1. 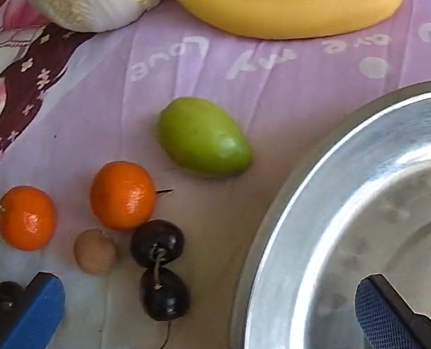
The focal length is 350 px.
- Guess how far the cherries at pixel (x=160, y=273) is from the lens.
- about 16.4cm
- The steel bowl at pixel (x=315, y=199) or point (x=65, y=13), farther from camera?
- point (x=65, y=13)
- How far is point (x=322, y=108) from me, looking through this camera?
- about 18.9cm
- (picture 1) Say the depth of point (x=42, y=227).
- about 18.9cm
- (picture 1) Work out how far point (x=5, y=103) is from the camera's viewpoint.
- about 26.1cm
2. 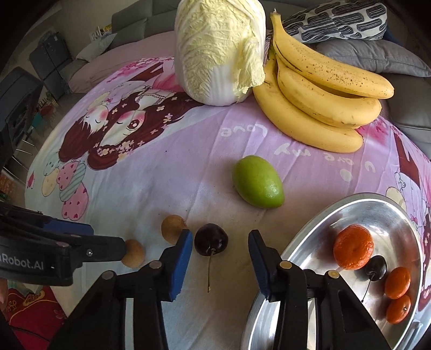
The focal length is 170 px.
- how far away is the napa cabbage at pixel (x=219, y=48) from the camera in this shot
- about 11.5cm
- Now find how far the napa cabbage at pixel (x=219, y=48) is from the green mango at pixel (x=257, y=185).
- about 13.6cm
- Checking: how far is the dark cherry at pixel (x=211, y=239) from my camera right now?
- about 12.8cm
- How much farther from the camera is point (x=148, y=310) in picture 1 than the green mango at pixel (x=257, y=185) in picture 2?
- 2.4cm
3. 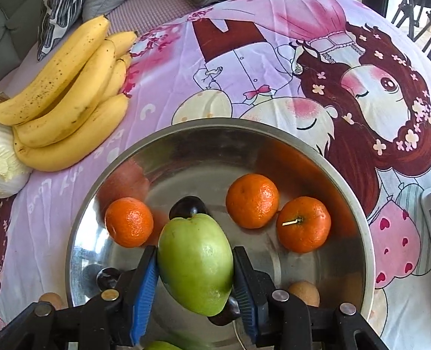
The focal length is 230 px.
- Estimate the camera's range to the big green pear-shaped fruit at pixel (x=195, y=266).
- about 9.4cm
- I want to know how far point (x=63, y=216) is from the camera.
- about 21.9cm
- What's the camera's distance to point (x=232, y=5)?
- about 29.2cm
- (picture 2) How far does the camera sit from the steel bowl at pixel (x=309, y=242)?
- about 11.2cm
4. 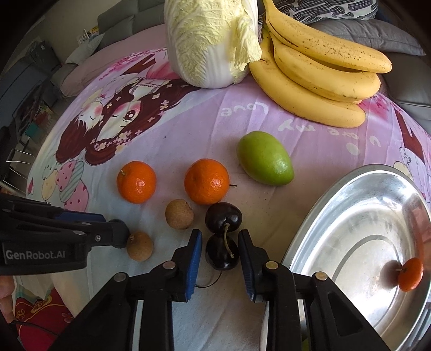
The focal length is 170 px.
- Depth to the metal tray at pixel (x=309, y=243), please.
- about 9.9cm
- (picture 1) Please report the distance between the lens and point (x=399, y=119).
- about 15.2cm
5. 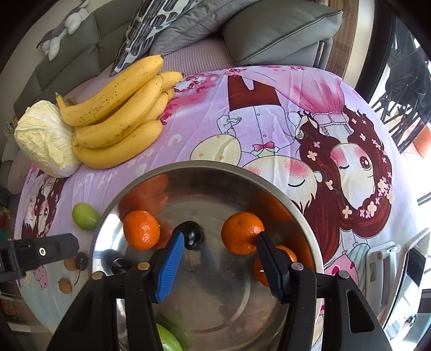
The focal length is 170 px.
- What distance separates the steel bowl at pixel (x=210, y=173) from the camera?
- about 15.7cm
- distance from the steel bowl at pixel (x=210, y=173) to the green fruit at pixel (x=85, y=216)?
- about 17.8cm
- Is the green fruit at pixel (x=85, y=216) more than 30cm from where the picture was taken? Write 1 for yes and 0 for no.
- 0
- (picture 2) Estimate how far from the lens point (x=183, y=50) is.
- about 12.9cm
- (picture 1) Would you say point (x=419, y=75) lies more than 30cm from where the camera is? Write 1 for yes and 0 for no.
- 0
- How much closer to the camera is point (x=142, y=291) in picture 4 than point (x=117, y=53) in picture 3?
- 17.6cm
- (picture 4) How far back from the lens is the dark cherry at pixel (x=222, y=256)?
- about 10.8cm
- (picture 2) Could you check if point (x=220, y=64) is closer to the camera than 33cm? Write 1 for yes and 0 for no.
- 1
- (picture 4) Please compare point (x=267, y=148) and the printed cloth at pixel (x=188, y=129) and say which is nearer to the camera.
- point (x=267, y=148)
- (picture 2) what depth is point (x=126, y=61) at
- about 51.2cm
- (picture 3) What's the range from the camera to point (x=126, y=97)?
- about 24.8cm
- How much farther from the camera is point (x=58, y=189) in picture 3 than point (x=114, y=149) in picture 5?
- 3.3cm
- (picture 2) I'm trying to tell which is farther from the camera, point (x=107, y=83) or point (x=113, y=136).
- point (x=107, y=83)
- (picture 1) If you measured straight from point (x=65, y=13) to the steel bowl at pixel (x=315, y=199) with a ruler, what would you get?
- about 21.1cm
